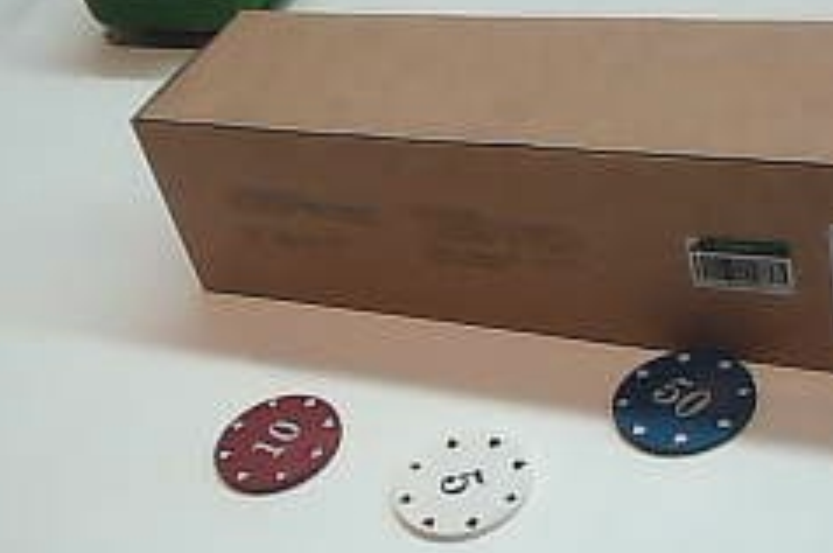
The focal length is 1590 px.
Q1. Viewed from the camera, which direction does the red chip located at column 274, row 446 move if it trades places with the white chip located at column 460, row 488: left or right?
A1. Right

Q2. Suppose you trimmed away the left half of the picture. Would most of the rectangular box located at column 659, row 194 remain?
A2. Yes

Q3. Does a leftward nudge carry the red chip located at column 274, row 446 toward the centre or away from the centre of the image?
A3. Away from the centre

